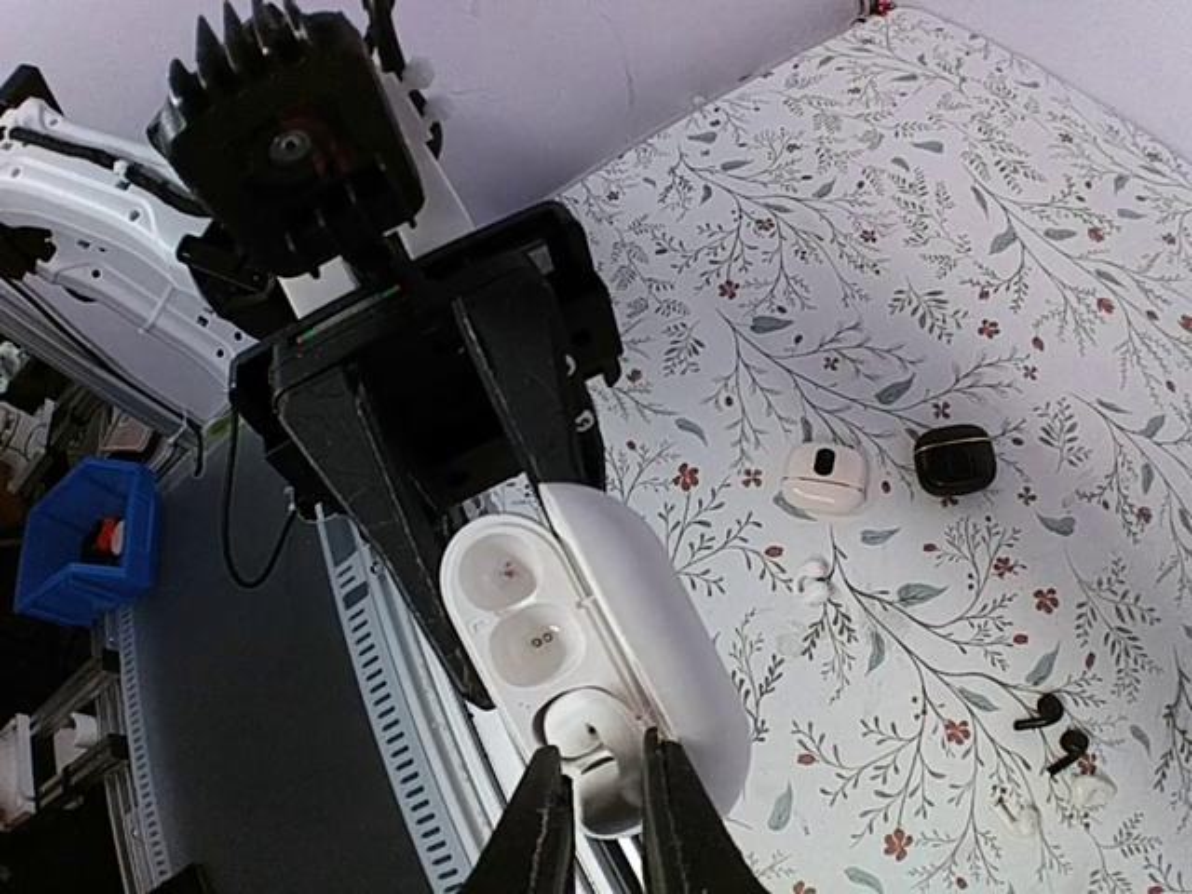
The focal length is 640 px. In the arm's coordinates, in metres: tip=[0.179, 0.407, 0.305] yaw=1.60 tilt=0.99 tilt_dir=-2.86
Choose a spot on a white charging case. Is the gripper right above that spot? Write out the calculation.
White charging case: at (585, 606)
Going straight down, the gripper lands at: (615, 768)
Offset right in the picture ≈ -0.003 m
Offset up in the picture ≈ 0.029 m
Picture right, in the arm's axes = (cos(yaw), sin(yaw)) = (cos(1.60), sin(1.60)) = (-0.029, 1.000)
Picture up, in the arm's axes = (-sin(yaw), cos(yaw)) = (-1.000, -0.029)
Move = offset right * picture right + offset up * picture up = -0.003 * (-0.029, 1.000) + 0.029 * (-1.000, -0.029) = (-0.029, -0.004) m
Target = tip + move = (0.179, 0.407) + (-0.029, -0.004) = (0.150, 0.403) m
Length of the move = sqrt((-0.029)^2 + (-0.004)^2) = 0.029 m
Lined up (within 0.02 m)? 0.029 >= 0.02, so no
